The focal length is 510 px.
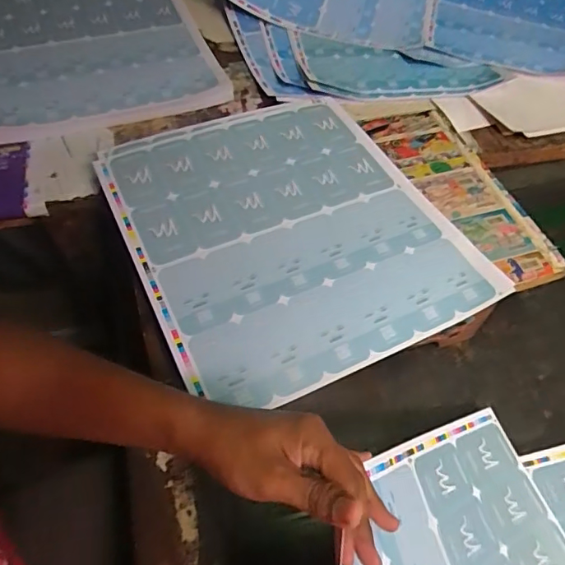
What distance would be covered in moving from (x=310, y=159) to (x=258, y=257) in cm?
18.5

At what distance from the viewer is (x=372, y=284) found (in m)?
0.57

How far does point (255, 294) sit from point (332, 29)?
618 millimetres

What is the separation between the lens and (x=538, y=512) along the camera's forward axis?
1.898ft

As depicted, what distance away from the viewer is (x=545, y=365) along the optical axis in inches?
27.32

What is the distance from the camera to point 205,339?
1.702 feet

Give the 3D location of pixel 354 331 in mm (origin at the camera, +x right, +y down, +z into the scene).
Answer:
(75, 49, 534)

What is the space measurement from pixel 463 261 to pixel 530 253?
0.11m

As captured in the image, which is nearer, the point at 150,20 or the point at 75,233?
the point at 75,233

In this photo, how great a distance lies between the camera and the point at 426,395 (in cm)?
65.8

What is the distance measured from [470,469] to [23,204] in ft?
2.05

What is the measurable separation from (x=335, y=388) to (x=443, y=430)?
13.1 centimetres

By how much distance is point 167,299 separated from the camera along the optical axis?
0.54 meters

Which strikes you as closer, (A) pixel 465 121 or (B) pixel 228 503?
(B) pixel 228 503

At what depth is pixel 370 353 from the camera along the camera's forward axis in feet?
1.72

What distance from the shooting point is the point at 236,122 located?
72.8 cm

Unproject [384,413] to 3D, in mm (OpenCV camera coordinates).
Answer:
(124, 158, 632)

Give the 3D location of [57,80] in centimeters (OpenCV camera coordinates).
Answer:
(-34.8, -31.4, 77.8)

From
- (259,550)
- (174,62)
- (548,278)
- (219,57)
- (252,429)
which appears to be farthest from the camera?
(219,57)

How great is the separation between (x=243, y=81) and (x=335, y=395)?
21.32 inches

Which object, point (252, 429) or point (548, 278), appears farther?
point (548, 278)

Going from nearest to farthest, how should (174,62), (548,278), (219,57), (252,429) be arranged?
(252,429) → (548,278) → (174,62) → (219,57)

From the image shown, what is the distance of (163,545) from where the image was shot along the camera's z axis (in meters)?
0.54
